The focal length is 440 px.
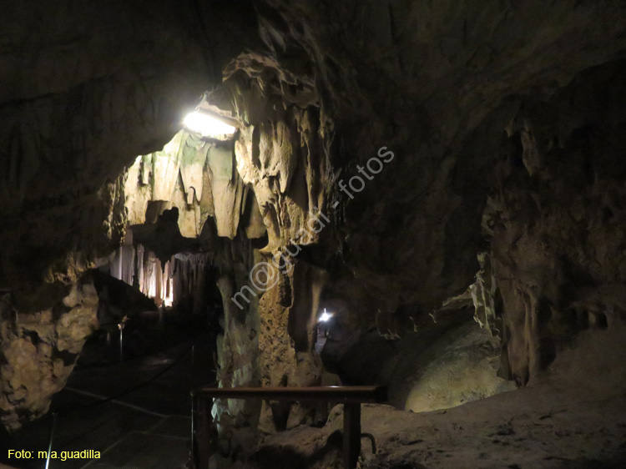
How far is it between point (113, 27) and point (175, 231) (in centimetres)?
980

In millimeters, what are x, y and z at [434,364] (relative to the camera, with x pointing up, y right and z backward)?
(-2460, 2302, -8289)

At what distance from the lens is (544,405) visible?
11.3 ft

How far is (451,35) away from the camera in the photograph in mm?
2729

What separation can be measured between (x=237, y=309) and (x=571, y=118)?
5429 millimetres

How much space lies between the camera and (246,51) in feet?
12.7

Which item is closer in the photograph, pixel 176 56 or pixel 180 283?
pixel 176 56

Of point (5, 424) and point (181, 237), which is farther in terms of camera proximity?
point (181, 237)

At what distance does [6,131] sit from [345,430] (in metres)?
2.96

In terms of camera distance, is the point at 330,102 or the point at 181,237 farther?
the point at 181,237

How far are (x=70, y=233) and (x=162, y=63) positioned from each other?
183 centimetres

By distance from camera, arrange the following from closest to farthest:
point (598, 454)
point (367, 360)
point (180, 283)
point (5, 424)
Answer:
point (598, 454)
point (5, 424)
point (367, 360)
point (180, 283)

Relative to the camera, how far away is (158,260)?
14.2m

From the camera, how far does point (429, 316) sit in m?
4.43

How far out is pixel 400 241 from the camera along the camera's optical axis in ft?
11.5

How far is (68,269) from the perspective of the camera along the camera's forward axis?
4316 mm

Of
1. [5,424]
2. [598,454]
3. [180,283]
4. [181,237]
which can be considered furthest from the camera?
[180,283]

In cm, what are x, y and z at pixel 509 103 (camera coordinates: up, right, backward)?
(99, 148, -329)

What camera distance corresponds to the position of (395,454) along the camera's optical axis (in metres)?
2.82

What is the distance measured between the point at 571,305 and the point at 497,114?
183 cm

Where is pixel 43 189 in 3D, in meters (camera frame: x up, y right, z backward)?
(0.32, -1.92, -3.12)

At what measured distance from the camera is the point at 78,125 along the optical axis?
308cm

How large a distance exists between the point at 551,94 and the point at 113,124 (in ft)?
10.7
